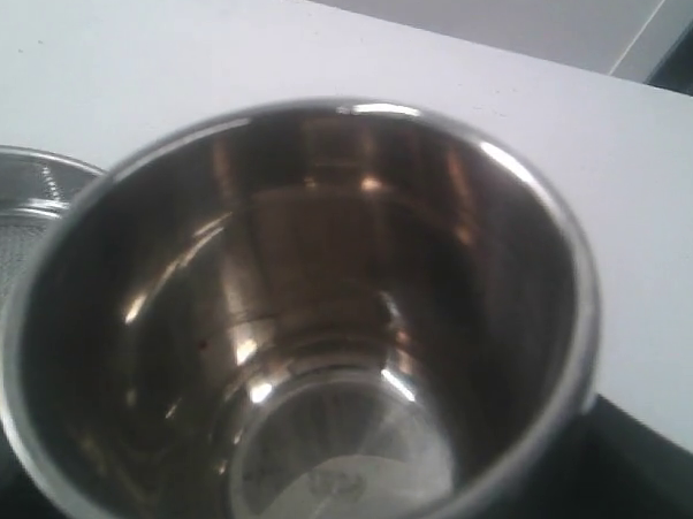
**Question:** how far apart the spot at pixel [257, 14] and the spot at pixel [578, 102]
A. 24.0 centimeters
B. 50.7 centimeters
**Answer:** A

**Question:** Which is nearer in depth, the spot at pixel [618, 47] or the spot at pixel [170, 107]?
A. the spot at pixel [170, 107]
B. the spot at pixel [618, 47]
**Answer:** A

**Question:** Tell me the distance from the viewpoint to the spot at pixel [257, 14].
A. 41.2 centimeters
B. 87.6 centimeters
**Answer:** A

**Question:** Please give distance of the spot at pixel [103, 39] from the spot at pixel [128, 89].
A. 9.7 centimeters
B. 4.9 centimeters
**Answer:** B

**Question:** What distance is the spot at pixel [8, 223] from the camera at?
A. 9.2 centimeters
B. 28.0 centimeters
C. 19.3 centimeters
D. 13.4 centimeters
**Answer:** B

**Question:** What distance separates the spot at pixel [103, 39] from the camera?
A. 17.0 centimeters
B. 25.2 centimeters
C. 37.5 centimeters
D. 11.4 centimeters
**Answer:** C

